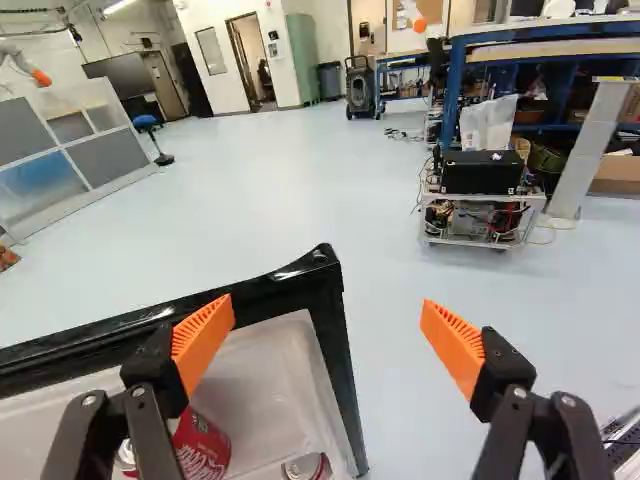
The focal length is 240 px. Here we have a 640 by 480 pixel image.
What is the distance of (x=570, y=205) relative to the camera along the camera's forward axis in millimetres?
1416

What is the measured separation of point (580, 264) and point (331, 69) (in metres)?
7.047

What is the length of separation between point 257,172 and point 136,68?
6.691 meters

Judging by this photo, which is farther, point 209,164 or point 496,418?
point 209,164

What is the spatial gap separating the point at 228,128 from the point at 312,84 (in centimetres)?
263.3

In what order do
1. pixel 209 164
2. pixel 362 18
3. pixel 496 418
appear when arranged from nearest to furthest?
pixel 496 418 < pixel 209 164 < pixel 362 18

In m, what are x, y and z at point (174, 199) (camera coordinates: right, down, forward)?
(-1.643, -0.530, 2.522)

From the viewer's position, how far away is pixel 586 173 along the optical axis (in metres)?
1.299

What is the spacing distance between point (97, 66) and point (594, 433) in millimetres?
9086

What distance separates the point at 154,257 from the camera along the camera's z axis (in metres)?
1.713

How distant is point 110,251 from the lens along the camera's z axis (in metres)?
1.852

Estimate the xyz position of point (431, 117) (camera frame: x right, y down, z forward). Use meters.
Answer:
(1.143, -1.479, 2.662)

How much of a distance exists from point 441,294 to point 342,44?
7.313m

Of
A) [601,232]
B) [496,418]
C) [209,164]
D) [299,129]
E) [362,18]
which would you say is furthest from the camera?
[362,18]

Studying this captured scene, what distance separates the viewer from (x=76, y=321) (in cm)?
130.6

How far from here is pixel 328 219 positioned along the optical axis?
1.813 metres

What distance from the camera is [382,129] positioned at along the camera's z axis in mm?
3648

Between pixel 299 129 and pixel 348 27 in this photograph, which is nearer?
pixel 299 129

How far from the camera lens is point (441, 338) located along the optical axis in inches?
6.04

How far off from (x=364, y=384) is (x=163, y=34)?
392.13 inches

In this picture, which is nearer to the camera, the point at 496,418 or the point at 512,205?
the point at 496,418

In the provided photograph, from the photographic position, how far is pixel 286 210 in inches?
79.29

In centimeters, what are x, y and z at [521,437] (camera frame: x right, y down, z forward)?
(7.1, 6.9, 8.6)
